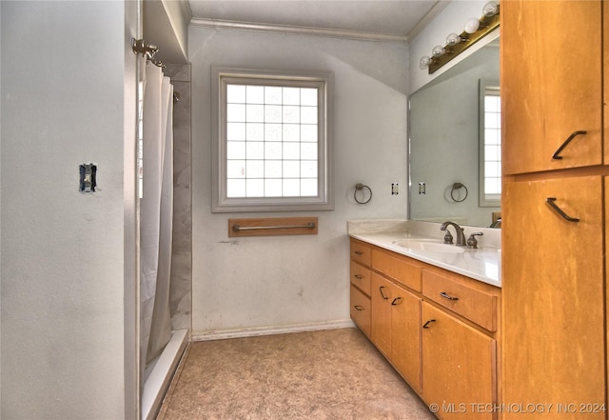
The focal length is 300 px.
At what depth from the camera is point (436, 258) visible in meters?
1.43

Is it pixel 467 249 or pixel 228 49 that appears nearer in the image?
pixel 467 249

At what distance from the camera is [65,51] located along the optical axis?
1.08m

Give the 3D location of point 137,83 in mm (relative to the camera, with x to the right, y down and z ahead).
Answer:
(-706, -535, 1247)

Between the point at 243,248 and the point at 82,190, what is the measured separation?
4.66ft

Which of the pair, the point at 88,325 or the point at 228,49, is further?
the point at 228,49

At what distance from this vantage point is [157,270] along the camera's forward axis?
1816 millimetres

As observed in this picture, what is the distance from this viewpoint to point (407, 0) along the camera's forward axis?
214 cm

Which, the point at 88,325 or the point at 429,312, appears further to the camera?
the point at 429,312

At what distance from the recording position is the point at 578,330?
31.2 inches

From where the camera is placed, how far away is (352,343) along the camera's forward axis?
2277 mm

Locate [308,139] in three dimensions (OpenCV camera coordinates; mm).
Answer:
(37, -615, 2578)

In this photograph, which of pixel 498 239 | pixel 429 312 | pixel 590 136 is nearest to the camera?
pixel 590 136

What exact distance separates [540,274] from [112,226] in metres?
1.46

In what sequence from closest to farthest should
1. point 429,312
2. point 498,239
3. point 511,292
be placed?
1. point 511,292
2. point 429,312
3. point 498,239

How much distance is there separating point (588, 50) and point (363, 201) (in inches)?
73.8

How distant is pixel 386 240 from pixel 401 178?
754 mm

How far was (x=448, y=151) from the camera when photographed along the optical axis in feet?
7.05

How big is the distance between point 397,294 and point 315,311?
3.24 feet

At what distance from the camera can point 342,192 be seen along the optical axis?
2.55 meters

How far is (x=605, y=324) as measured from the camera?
73cm

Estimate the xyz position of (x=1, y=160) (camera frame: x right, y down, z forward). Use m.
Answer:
(-1.08, -0.18, 1.06)

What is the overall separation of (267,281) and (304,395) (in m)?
0.96
